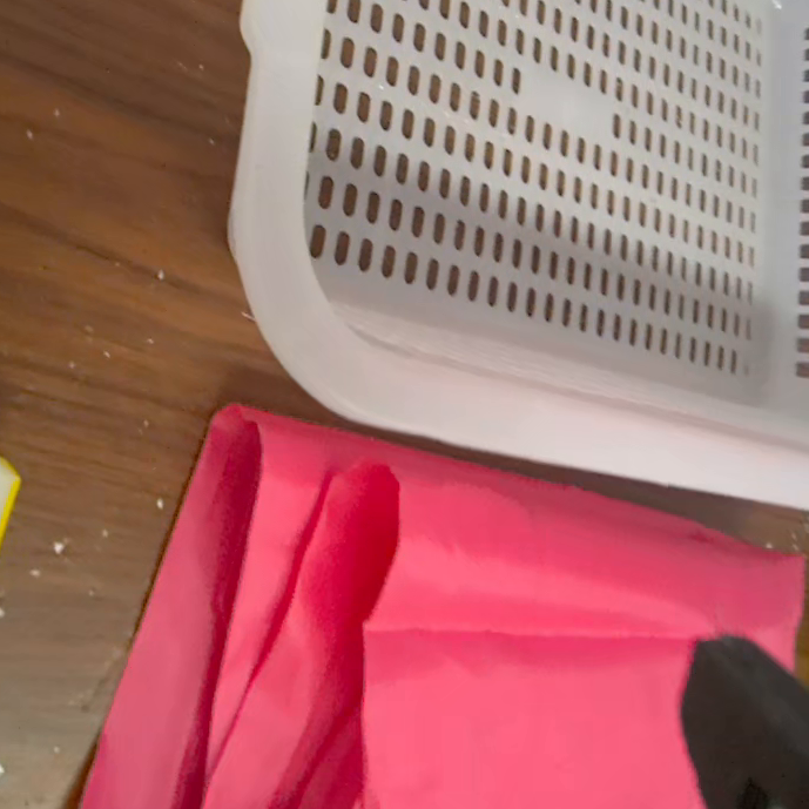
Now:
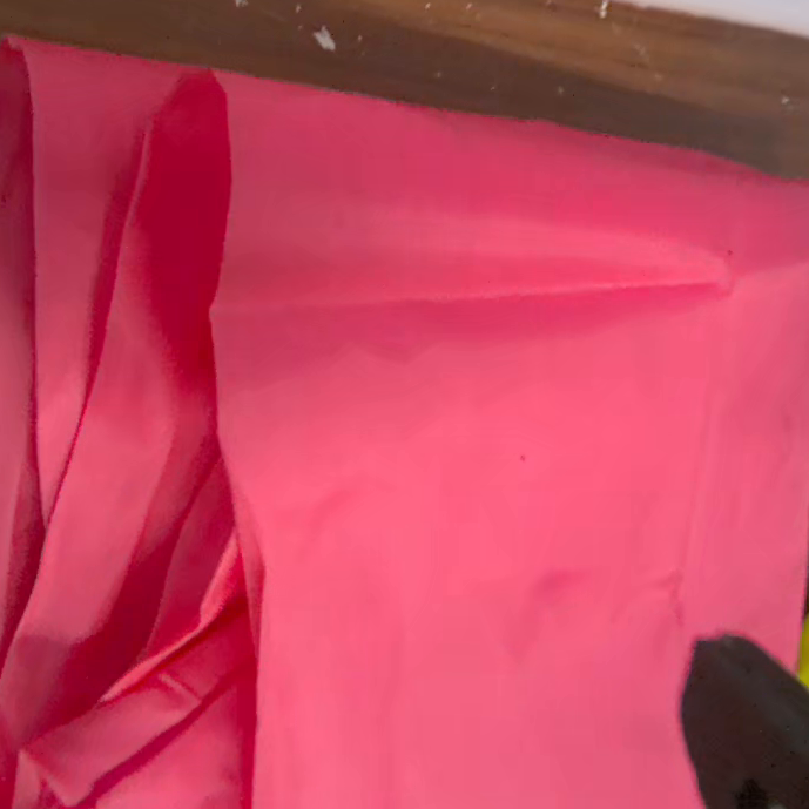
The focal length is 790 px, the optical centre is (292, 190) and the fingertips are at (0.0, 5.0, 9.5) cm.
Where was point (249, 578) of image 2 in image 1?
out of view
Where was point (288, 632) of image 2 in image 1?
out of view
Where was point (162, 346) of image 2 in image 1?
[319, 646]
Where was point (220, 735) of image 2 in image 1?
out of view
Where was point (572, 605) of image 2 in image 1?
out of view
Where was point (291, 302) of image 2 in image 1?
[414, 625]
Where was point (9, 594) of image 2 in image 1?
out of view
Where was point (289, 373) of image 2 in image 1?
[408, 678]
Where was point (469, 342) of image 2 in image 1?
[527, 667]
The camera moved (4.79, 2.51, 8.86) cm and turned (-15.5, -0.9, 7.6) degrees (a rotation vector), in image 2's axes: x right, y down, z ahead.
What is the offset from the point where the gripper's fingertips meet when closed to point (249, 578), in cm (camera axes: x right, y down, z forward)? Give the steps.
Same point in image 1: out of view, so can't triangulate
Depth ≈ 15.6 cm
Right of the camera ≈ -0.8 cm
Down from the camera ≈ 7.1 cm
Offset = (right, down, depth) - fingertips = (-0.8, 7.1, 15.6) - (0.0, 5.0, 9.5) = (-0.8, 2.1, 6.1) cm
Between the fingers? no
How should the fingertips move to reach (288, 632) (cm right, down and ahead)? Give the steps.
Same point in image 1: out of view, so can't triangulate
Depth ≈ 16.0 cm
Right of the camera ≈ -0.1 cm
Down from the camera ≈ 8.3 cm
Offset = (right, down, depth) - fingertips = (-0.1, 8.3, 16.0) - (0.0, 5.0, 9.5) = (-0.1, 3.3, 6.5) cm
Between the fingers? no
